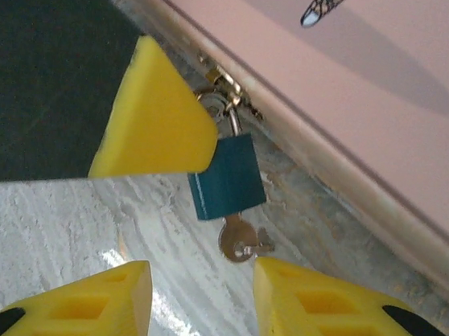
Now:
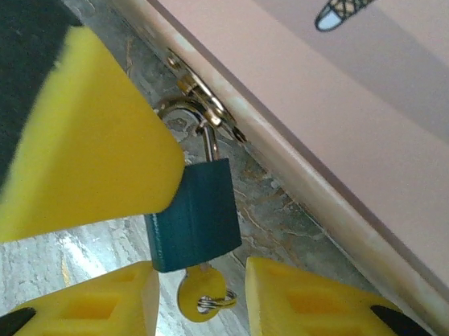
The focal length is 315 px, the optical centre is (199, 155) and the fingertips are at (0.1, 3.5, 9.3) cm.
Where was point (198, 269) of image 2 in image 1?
[235, 218]
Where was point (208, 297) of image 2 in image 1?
[243, 243]
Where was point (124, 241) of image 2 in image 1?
[170, 216]
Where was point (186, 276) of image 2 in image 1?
[225, 223]
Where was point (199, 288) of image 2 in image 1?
[236, 235]
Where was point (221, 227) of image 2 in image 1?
[248, 184]
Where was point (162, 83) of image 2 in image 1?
[195, 78]
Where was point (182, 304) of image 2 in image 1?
[224, 247]
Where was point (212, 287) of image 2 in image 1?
[247, 235]
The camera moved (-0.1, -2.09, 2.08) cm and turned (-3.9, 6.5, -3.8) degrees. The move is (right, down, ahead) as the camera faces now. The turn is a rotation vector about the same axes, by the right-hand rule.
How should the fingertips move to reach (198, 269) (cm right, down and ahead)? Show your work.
Same point in image 1: (235, 218)
Lens distortion: small
Without the rotation = (235, 218) rotated by (3.9, -6.5, 3.8) degrees = (195, 197)
Parallax in y = 197 − 269 = -72 px
Pixels from centre = 197 − 155 = 42 px
Depth = (focal length × move down − pixels from centre × move ahead) / parallax = (315 × (-2.09) − 42 × 2.08) / (-72) = (-658.35 − 87.36) / (-72) = -745.71 / (-72) = 10.4 cm
Right of the camera = (x − centre x) × depth / focal length = (198 − 199) × 10.4 / 315 = 0.0 cm
Down from the camera = (y − centre y) × depth / focal length = (269 − 155) × 10.4 / 315 = 3.8 cm
Offset = (right, down, depth) − fingertips = (0.0, 3.8, 10.4) − (0.1, 3.5, 9.3) = (-0.1, 0.3, 1.1) cm
Would closing now pinch that exact spot? maybe
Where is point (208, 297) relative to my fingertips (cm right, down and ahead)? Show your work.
Same point in image 1: (243, 243)
Lens distortion: small
Without the rotation = (243, 243) rotated by (3.9, -6.5, 3.8) degrees = (202, 221)
Parallax in y = 221 − 297 = -76 px
Pixels from centre = 221 − 155 = 66 px
Depth = (focal length × move down − pixels from centre × move ahead) / parallax = (315 × (-2.09) − 66 × 2.08) / (-76) = (-658.35 − 137.28) / (-76) = -795.63 / (-76) = 10.5 cm
Right of the camera = (x − centre x) × depth / focal length = (208 − 199) × 10.5 / 315 = 0.3 cm
Down from the camera = (y − centre y) × depth / focal length = (297 − 155) × 10.5 / 315 = 4.7 cm
Offset = (right, down, depth) − fingertips = (0.3, 4.7, 10.5) − (0.1, 3.5, 9.3) = (0.2, 1.2, 1.2) cm
Would closing now pinch that exact spot? maybe
